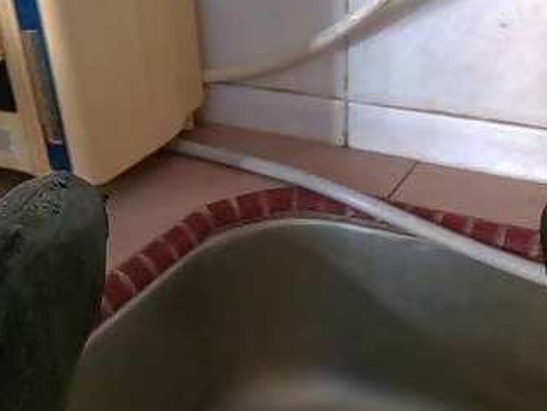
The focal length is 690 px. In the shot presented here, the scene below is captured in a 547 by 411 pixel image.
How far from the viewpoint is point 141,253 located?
1.308 feet

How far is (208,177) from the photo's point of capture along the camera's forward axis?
18.80 inches

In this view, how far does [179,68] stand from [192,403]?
9.08 inches

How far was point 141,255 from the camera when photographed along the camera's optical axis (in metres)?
0.398

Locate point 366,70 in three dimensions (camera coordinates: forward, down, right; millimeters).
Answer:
(477, -97, 66)

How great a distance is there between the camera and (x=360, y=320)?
451 millimetres

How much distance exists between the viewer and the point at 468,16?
0.425m

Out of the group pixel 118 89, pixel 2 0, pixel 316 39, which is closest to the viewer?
pixel 2 0

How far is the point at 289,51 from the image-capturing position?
0.496 metres

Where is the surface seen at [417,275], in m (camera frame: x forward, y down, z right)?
(0.415, 0.042, 0.087)

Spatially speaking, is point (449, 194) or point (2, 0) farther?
point (449, 194)

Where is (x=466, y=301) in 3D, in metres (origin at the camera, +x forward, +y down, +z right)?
(0.405, 0.056, 0.114)

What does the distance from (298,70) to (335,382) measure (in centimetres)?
22.7

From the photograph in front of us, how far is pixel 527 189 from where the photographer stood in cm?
44.1

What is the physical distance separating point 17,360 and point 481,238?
0.363 metres

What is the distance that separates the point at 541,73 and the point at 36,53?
30.7cm

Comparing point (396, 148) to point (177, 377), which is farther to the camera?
point (396, 148)

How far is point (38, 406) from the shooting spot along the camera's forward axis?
0.237 ft

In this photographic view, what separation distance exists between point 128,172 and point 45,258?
41.8 centimetres

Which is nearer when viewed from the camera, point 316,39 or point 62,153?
point 62,153

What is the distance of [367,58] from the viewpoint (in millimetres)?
472

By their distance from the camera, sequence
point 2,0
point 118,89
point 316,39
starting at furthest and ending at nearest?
point 316,39 → point 118,89 → point 2,0
